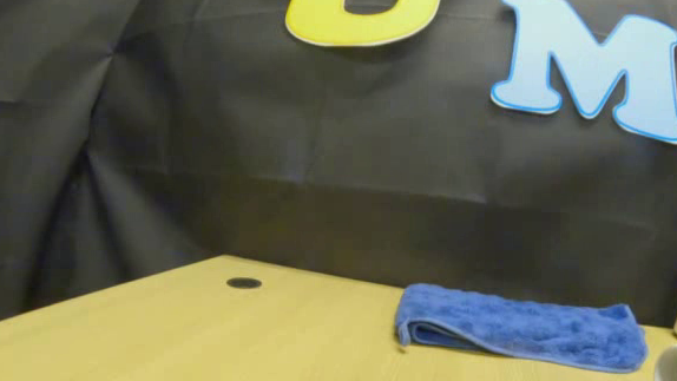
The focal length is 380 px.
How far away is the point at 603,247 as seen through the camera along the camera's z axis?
53.6 cm

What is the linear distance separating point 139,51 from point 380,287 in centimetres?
85.1

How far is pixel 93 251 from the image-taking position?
0.74 m

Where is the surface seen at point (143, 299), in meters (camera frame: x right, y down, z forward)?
(-0.288, 0.156, 0.466)

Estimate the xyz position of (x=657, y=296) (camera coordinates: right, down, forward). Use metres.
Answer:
(0.595, 0.197, 0.485)

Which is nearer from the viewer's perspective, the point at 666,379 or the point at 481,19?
the point at 666,379

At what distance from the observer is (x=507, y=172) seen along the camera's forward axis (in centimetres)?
60.5

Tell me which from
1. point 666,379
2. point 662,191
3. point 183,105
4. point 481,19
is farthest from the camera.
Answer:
point 183,105

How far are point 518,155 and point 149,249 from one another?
31.17 inches

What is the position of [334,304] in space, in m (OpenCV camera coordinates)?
(-0.010, 0.193, 0.538)

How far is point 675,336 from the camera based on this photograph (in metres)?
0.43

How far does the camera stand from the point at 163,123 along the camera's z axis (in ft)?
2.51

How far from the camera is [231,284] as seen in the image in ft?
1.94

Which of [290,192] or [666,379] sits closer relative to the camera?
[666,379]

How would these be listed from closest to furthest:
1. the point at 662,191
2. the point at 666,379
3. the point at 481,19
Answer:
the point at 666,379 < the point at 662,191 < the point at 481,19

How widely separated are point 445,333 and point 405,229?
0.28 meters

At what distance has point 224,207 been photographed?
76.4 centimetres

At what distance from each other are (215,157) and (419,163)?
408 millimetres

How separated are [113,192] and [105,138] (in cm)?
15.3

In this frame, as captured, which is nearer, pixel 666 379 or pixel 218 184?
pixel 666 379

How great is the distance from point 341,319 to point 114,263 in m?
0.62

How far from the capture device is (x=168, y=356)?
0.31 m

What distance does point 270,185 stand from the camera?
72.9cm
